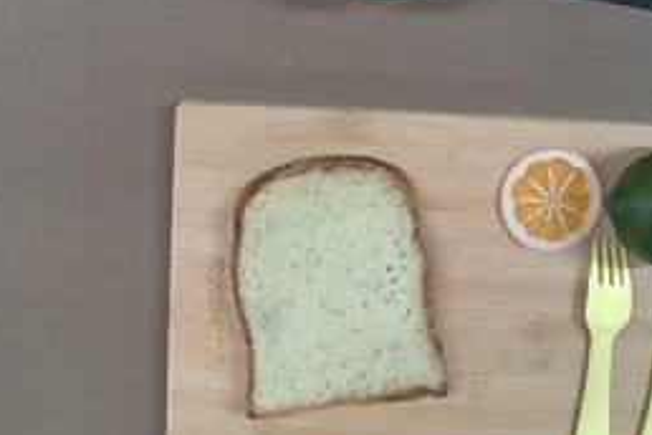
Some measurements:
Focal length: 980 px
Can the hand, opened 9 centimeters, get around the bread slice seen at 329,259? no
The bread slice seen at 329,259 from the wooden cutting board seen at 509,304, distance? My estimate is 10.6 centimeters.
